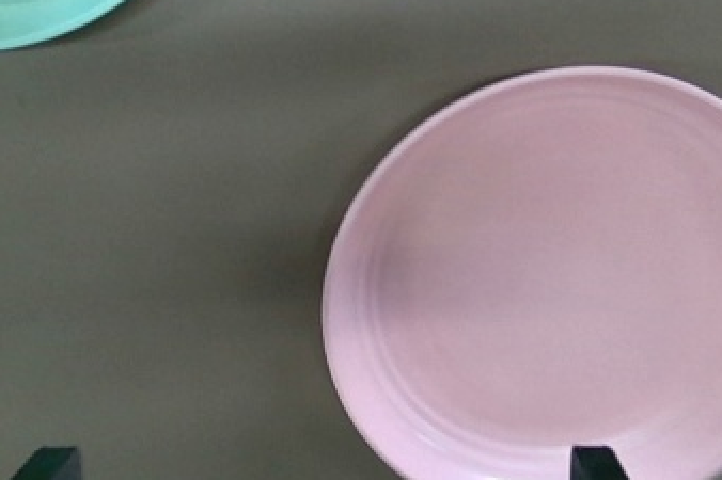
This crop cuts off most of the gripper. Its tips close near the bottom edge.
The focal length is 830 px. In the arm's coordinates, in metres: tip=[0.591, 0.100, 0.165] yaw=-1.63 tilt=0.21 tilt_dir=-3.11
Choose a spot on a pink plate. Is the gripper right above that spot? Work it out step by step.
Pink plate: at (579, 261)
Spot straight below the gripper: (344, 179)
Gap right in the picture ≈ 0.095 m
Gap up in the picture ≈ -0.037 m
Picture right, in the arm's axes = (cos(yaw), sin(yaw)) = (cos(-1.63), sin(-1.63)) = (-0.059, -0.998)
Picture up, in the arm's axes = (-sin(yaw), cos(yaw)) = (0.998, -0.059)
Move = gap right × picture right + gap up × picture up = 0.095 × (-0.059, -0.998) + (-0.037) × (0.998, -0.059) = (-0.043, -0.093) m
Goal = tip + move = (0.591, 0.100) + (-0.043, -0.093) = (0.548, 0.007) m
Length of the move = √((-0.043)² + (-0.093)²) = 0.102 m
Lined up (within 0.02 m)? 0.102 ≥ 0.02, so no
